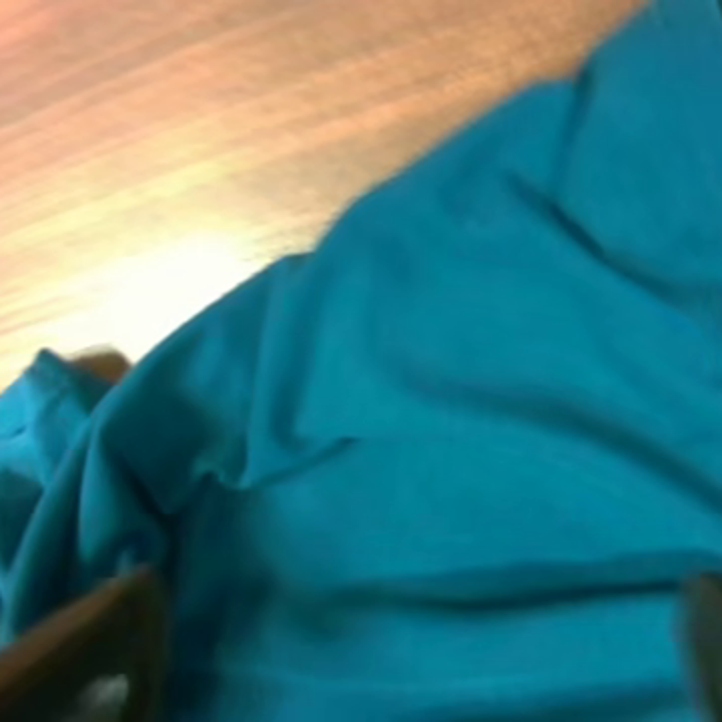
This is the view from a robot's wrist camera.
Query: You're trying to reach the blue fabric near (530, 408). Move left or right? Reply in plain English.
Result: Right for the blue fabric near (530, 408).
Query: would 46 centimeters of forward travel leave the gripper short of the blue fabric near (530, 408)
Result: No.
